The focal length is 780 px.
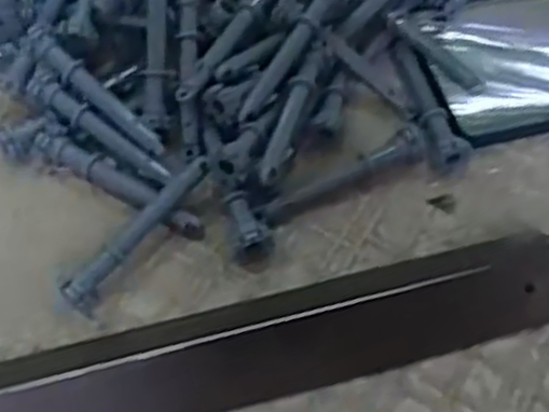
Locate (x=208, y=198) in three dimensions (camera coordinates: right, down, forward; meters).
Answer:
(-0.034, -0.004, 0.403)

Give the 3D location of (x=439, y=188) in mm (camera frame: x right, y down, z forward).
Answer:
(88, -9, 419)

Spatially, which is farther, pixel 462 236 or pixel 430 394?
pixel 462 236

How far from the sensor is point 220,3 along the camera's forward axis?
425 millimetres

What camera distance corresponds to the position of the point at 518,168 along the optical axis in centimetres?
42.3

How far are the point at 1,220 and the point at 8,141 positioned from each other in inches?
1.61

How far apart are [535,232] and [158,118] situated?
0.20 metres

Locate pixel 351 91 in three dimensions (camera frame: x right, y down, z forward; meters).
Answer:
(0.043, -0.064, 0.439)

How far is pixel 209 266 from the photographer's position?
38.2 centimetres

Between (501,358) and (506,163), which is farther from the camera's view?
(506,163)

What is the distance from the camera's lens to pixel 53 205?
1.310 feet

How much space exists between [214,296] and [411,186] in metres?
0.12

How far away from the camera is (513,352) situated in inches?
14.35

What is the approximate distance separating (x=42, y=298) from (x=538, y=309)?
238mm

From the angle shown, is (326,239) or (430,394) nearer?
(430,394)

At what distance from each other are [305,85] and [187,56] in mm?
66

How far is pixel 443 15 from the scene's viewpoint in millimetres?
458

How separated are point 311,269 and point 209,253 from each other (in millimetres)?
50

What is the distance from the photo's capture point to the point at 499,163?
42.6cm

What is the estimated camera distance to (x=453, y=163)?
41.0 centimetres

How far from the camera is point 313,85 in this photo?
0.41m
